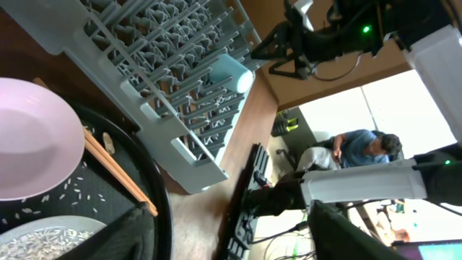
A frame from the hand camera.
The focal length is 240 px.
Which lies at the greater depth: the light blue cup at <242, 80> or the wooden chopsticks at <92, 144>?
The light blue cup, it's more distant.
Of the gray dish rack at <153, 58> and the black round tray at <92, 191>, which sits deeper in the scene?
My answer is the gray dish rack.
